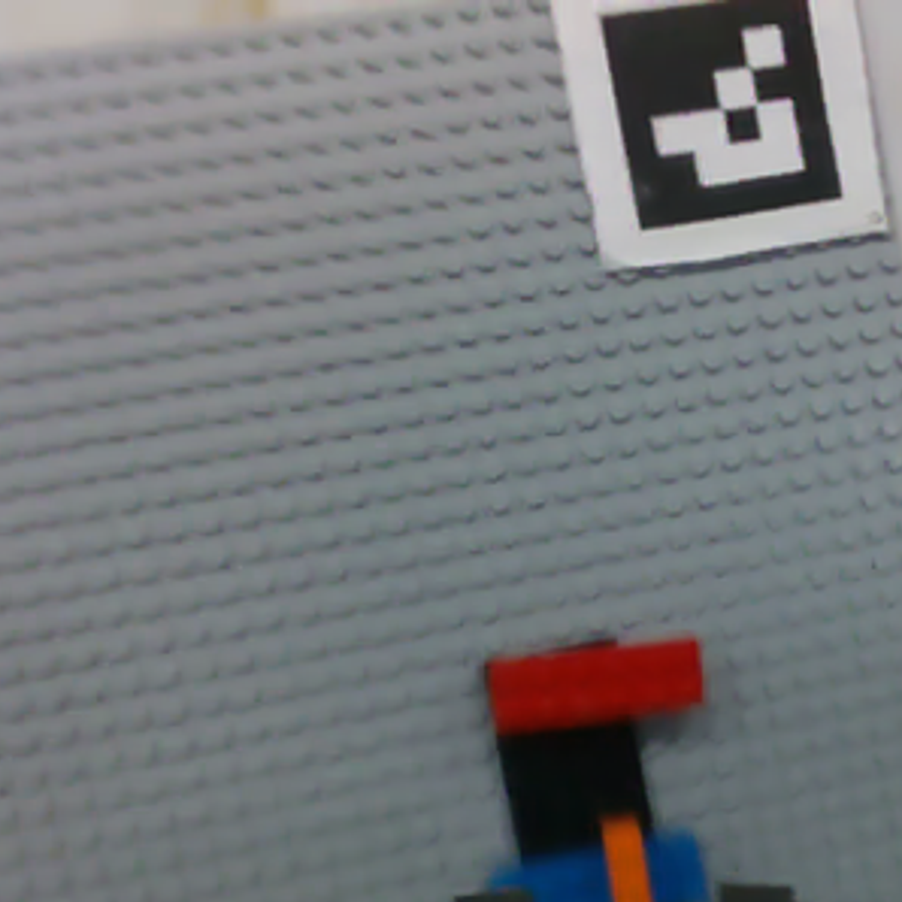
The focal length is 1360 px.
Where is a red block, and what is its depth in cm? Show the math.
Position in the image: (591, 685)
Opposite edges: (490, 699), (700, 673)
Apparent size = √((700 − 490)² + (699 − 673)²) = 212 px
Actual size ≈ 4.8 cm
Depth = focal length × actual size / apparent size = 1360 × 4.8 / 212 = 30.8 cm
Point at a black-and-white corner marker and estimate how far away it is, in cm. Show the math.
Position in the image: (718, 89)
Opposite edges: (580, 137), (868, 98)
Apparent size = √((868 − 580)² + (137 − 98)²) = 291 px
Actual size ≈ 7.0 cm
Depth = focal length × actual size / apparent size = 1360 × 7.0 / 291 = 32.7 cm
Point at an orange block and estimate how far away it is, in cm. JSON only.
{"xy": [618, 830], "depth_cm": 30.7}
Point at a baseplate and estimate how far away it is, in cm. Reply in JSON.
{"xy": [201, 428], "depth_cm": 30.7}
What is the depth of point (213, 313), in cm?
30.7
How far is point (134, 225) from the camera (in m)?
0.304
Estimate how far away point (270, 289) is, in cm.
30.8
